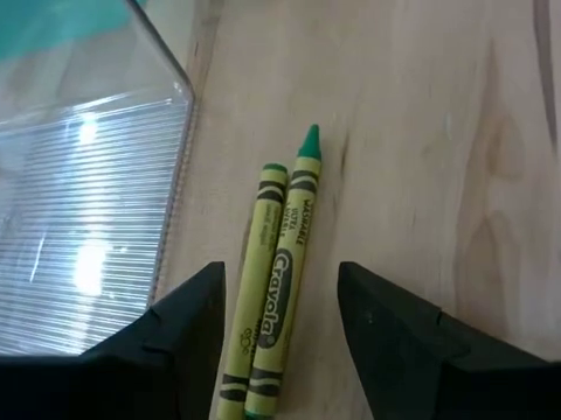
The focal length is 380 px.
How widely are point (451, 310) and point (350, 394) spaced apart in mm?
35

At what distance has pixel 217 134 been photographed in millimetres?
149

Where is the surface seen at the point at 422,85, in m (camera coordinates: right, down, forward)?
(0.045, -0.040, 0.125)

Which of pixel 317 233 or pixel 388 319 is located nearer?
pixel 388 319

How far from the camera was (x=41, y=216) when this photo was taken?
0.571 feet

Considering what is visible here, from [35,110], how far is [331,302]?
0.667ft

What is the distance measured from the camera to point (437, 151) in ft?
0.380

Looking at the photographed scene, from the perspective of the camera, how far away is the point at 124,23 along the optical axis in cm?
20.2

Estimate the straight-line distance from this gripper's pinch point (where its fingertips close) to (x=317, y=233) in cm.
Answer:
1.9

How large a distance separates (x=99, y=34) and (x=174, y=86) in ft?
0.268

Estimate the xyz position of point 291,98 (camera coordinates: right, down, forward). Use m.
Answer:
(0.004, -0.042, 0.142)

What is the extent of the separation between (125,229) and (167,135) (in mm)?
43

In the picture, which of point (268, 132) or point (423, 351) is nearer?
point (423, 351)

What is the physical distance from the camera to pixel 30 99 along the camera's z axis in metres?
0.214

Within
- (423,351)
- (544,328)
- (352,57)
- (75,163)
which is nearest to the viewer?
(423,351)

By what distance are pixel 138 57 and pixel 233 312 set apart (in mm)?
140

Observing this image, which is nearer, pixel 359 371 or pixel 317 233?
pixel 359 371

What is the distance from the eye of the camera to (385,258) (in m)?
0.111

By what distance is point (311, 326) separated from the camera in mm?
111

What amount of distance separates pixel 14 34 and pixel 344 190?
0.239 meters

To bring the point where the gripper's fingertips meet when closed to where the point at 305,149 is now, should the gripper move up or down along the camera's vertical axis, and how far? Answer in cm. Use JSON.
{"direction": "up", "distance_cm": 4.0}

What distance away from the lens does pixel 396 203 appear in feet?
0.376

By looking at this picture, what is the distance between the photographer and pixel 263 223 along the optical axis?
0.121 meters

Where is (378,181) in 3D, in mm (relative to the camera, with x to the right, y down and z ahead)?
(30, -9, 119)

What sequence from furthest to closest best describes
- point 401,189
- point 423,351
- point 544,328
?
point 401,189 > point 544,328 > point 423,351

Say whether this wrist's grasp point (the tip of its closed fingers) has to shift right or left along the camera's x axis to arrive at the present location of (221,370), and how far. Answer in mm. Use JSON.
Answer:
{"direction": "left", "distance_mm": 20}

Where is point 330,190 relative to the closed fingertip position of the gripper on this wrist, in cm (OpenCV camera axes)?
(1.5, -2.6, 1.4)
